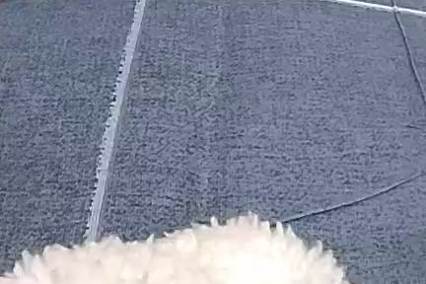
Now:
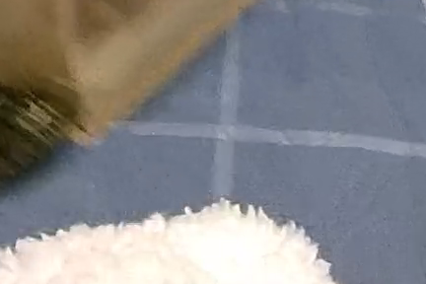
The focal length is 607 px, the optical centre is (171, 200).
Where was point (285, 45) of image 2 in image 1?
out of view
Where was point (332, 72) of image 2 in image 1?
out of view
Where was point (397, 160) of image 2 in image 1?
[371, 18]
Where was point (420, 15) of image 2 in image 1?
out of view
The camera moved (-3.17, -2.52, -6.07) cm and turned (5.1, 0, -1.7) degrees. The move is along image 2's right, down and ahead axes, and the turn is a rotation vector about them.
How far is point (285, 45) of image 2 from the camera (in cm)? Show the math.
Same point in image 1: out of view, so can't triangulate
Depth ≈ 32.4 cm
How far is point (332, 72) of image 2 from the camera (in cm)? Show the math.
Same point in image 1: out of view, so can't triangulate
Depth ≈ 30.7 cm
